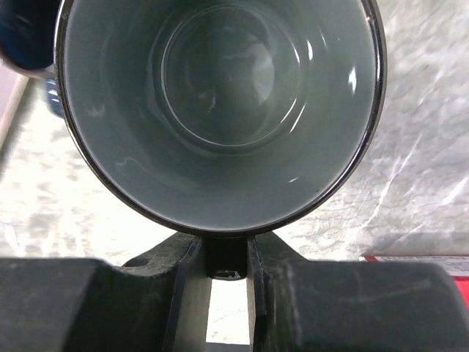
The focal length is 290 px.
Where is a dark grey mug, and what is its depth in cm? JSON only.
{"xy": [222, 115], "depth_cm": 14.2}
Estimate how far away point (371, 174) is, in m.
0.223
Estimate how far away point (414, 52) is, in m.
0.200
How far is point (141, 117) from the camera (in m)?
0.120
